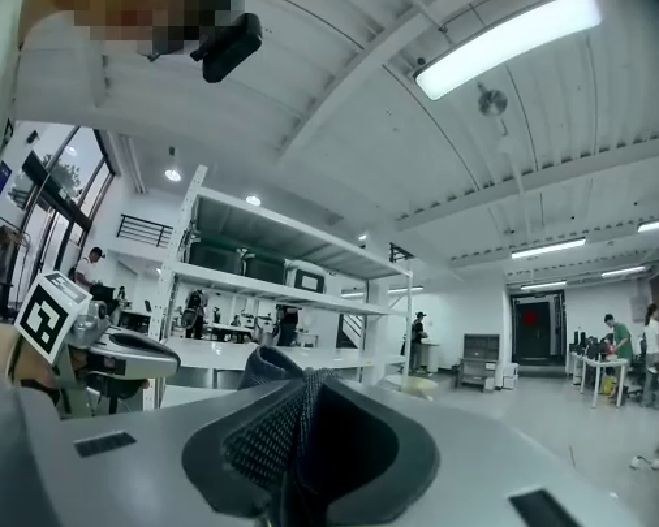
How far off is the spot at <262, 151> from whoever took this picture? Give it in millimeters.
It's about 1752 mm away.

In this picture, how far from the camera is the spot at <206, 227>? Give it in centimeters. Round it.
130 cm or so.

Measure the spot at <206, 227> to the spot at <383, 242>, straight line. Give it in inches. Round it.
My estimate is 83 in.

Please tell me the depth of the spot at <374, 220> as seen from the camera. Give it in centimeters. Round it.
It's roughly 263 cm from the lens.

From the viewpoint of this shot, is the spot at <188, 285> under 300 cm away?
Yes

